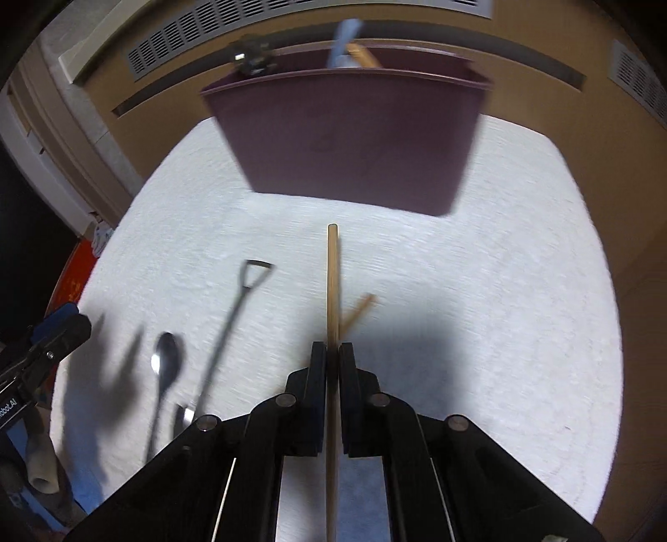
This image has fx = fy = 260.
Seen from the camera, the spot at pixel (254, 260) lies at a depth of 17 cm.
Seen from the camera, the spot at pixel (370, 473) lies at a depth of 10 cm.
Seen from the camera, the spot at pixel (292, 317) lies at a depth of 15 cm.
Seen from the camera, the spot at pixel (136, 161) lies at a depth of 47 cm.
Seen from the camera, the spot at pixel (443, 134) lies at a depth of 11 cm.
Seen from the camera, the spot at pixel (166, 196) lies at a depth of 24 cm.
